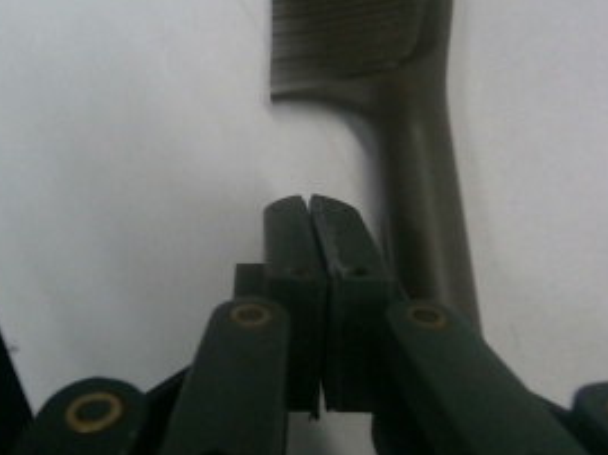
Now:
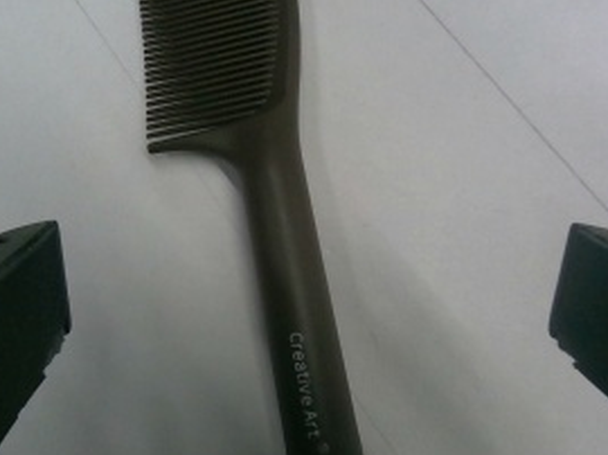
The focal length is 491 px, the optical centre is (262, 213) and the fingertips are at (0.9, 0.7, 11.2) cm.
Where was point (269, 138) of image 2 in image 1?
[412, 95]
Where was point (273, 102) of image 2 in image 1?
[419, 55]
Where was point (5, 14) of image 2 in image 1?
out of view
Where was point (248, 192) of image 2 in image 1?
[384, 151]
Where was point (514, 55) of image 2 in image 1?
out of view
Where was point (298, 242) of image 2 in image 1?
[442, 212]
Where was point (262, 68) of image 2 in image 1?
[407, 18]
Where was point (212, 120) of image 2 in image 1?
[347, 72]
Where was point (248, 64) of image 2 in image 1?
[391, 13]
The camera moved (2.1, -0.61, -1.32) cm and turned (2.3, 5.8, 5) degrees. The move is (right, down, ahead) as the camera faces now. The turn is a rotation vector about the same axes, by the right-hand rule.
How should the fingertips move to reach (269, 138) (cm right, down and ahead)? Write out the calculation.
Same point in image 1: (412, 95)
Lens distortion: small
Without the rotation = (412, 95) rotated by (-2.3, -5.8, -5) degrees = (349, 108)
Shift in x = 349 - 269 = 80 px
Pixels from centre = 349 - 262 = 87 px
Depth = (focal length × move right - pixels from centre × move ahead) / shift = (491 × 2.1 - 87 × (-1.32)) / 80 = (1031.1 - (-114.84)) / 80 = 1145.94 / 80 = 14.3 cm
Right of the camera = (x - centre x) × depth / focal length = (269 - 262) × 14.3 / 491 = 0.2 cm
Down from the camera = (y - centre y) × depth / focal length = (138 - 213) × 14.3 / 491 = -2.2 cm
Offset = (right, down, depth) - fingertips = (0.2, -2.2, 14.3) - (0.9, 0.7, 11.2) = (-0.7, -2.9, 3.1) cm
Between the fingers? no
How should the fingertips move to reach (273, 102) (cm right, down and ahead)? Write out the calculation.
Same point in image 1: (419, 55)
Lens distortion: small
Without the rotation = (419, 55) rotated by (-2.3, -5.8, -5) degrees = (351, 70)
Shift in x = 351 - 273 = 78 px
Pixels from centre = 351 - 262 = 89 px
Depth = (focal length × move right - pixels from centre × move ahead) / shift = (491 × 2.1 - 89 × (-1.32)) / 78 = (1031.1 - (-117.48)) / 78 = 1148.58 / 78 = 14.7 cm
Right of the camera = (x - centre x) × depth / focal length = (273 - 262) × 14.7 / 491 = 0.3 cm
Down from the camera = (y - centre y) × depth / focal length = (102 - 213) × 14.7 / 491 = -3.3 cm
Offset = (right, down, depth) - fingertips = (0.3, -3.3, 14.7) - (0.9, 0.7, 11.2) = (-0.6, -4.0, 3.5) cm
Between the fingers? no
